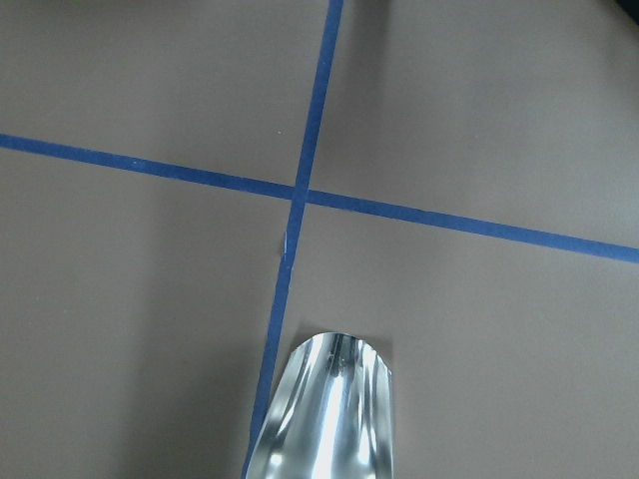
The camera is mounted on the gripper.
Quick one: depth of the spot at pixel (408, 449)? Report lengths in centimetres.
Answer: 34.5 cm
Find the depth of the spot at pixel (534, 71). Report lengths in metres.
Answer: 0.326 m
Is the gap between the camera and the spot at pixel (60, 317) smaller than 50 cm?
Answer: yes
